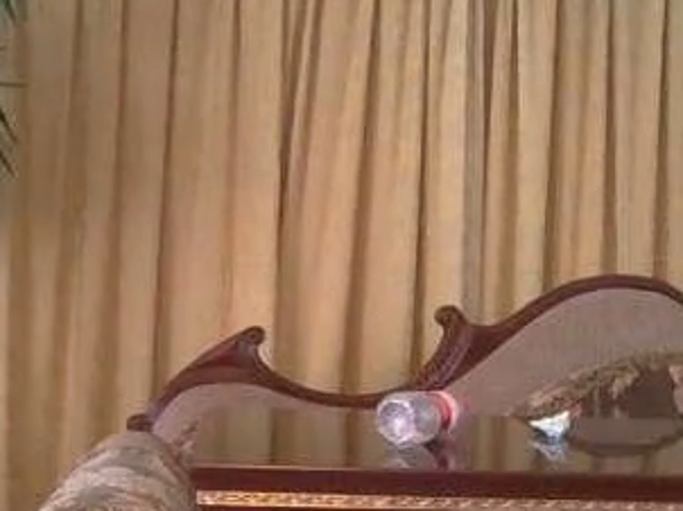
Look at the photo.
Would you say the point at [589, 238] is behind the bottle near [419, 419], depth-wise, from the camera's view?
Yes
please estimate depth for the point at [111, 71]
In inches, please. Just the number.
118.9
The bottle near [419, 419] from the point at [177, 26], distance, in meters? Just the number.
2.351
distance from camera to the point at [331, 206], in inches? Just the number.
122.1
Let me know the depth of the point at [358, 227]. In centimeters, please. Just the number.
313.1
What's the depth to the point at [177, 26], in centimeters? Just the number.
306.4
